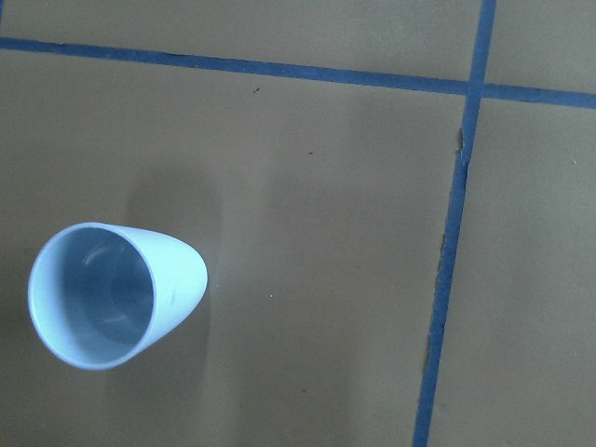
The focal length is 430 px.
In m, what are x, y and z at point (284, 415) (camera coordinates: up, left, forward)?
(-0.143, 0.011, 0.319)

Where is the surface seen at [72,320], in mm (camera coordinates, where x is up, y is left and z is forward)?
(-60, 137, 260)

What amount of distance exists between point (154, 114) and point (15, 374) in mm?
244

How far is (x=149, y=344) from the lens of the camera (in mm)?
241

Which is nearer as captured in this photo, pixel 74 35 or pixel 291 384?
pixel 291 384

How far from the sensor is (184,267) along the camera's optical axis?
276mm

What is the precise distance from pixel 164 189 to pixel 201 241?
51mm

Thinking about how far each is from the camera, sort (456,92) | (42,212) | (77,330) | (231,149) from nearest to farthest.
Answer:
1. (77,330)
2. (456,92)
3. (231,149)
4. (42,212)

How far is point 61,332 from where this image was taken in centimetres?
24.9

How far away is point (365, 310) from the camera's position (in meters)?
0.312

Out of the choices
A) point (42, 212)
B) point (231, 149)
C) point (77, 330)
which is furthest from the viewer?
point (42, 212)

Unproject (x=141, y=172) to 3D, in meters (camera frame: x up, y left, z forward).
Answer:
(0.039, 0.125, 0.341)

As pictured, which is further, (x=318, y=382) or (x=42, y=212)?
(x=42, y=212)

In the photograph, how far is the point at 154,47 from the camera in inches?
13.52

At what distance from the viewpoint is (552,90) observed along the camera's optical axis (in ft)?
0.971

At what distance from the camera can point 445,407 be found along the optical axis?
30.2 cm

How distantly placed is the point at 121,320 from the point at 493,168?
0.279 m

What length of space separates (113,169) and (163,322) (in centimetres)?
16.1

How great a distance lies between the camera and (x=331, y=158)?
318 millimetres

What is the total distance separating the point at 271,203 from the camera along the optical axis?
32.4 cm

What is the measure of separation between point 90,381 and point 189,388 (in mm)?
83

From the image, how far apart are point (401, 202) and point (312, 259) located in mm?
77
